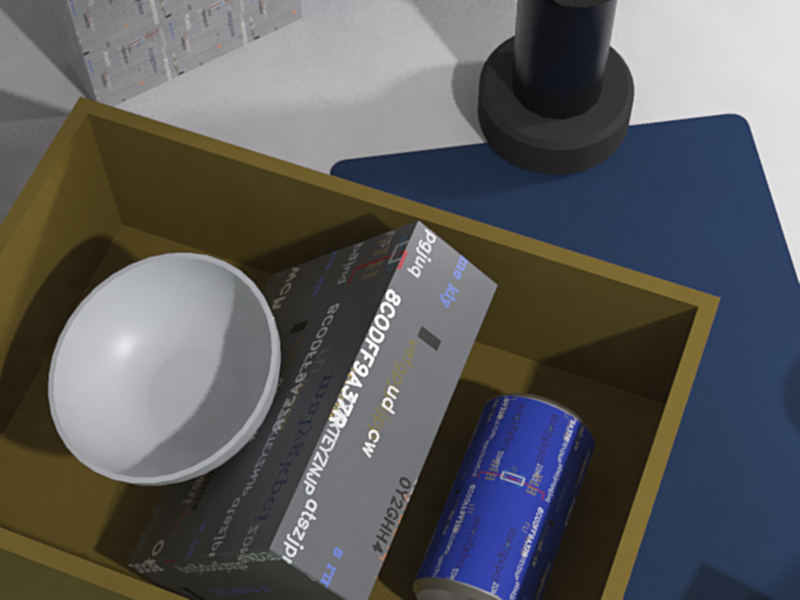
Q: Quick one: the surface at x=516, y=347 nearer the lens than the surface at x=390, y=307? Answer yes or no.
A: No.
Q: Quick one: the box located at x=328, y=428 nearer the lens than the surface at x=40, y=183? Answer yes or no.
A: Yes.
Q: Quick one: the surface at x=215, y=13 nearer the lens than the surface at x=782, y=564? Answer yes or no.
A: No.
Q: How far off is the bowl located at x=165, y=370 from the surface at x=384, y=433, in centimeters? Tell me briefly.
A: Estimated: 15cm.
Q: distance camera the bowl located at x=165, y=370
Use centimeters. Tell me briefly.
A: The camera is 83cm from the bowl located at x=165, y=370.
